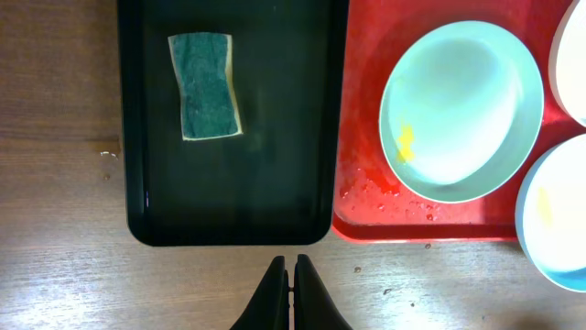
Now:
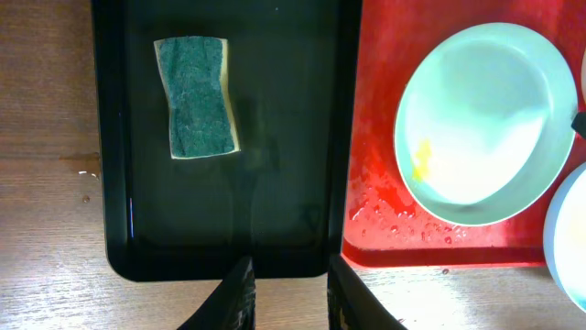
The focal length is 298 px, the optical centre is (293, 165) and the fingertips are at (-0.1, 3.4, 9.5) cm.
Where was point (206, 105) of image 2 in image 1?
[213, 93]
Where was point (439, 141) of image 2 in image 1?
[421, 127]
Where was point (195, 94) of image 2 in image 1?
[204, 83]
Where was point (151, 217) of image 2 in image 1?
[164, 192]
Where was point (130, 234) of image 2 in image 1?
[146, 204]
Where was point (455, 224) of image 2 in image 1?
[436, 201]
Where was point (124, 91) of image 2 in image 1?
[142, 80]
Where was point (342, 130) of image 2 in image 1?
[333, 118]
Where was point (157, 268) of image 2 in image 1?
[169, 236]
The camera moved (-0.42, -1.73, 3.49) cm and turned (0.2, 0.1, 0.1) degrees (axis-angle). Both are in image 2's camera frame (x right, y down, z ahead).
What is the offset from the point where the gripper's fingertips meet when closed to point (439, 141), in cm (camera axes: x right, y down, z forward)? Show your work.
Match in image 1: (421, 127)
Lens distortion: small
Without the rotation = (421, 127) rotated by (-0.2, -0.1, -0.1) degrees = (420, 128)
Parallax in x = 420 - 439 = -19 px
Pixels from centre = 420 - 293 = 127 px
Depth = (focal length · move right - pixels from centre · move ahead) / parallax = (298 · (-0.42) - 127 · 3.49) / (-19) = (-125.16 - 443.23) / (-19) = -568.39 / (-19) = 29.9 cm
Right of the camera ≈ 14.8 cm
Down from the camera ≈ -2.4 cm
Offset = (right, down, depth) - fingertips = (14.8, -2.4, 29.9) - (-0.1, 3.4, 9.5) = (14.9, -5.8, 20.4) cm
Between the fingers? no
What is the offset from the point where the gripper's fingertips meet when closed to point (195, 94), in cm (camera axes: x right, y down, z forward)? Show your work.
Match in image 1: (204, 83)
Lens distortion: small
Without the rotation = (204, 83) rotated by (-0.2, -0.1, -0.1) degrees = (203, 84)
Parallax in y = 84 - 94 = -10 px
Pixels from centre = 84 - 165 = -81 px
Depth = (focal length · move down - pixels from centre · move ahead) / parallax = (298 · (-1.73) - (-81) · 3.49) / (-10) = (-515.54 - (-282.69)) / (-10) = -232.85 / (-10) = 23.3 cm
Right of the camera = (x - centre x) · depth / focal length = (195 - 293) · 23.3 / 298 = -7.7 cm
Down from the camera = (y - centre y) · depth / focal length = (94 - 165) · 23.3 / 298 = -5.6 cm
Offset = (right, down, depth) - fingertips = (-7.7, -5.6, 23.3) - (-0.1, 3.4, 9.5) = (-7.6, -9.0, 13.8) cm
Between the fingers? no
